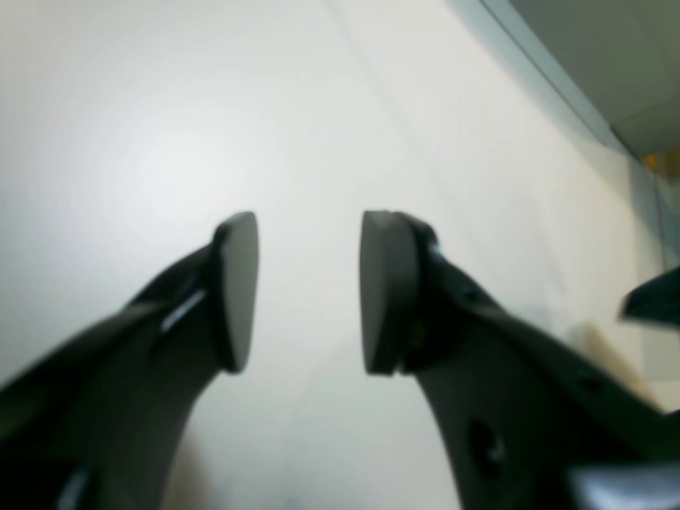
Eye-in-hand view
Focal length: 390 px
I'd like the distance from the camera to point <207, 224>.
~22.1 centimeters

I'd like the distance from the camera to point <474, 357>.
~7.6 centimeters

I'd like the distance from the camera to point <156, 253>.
~20.1 centimeters

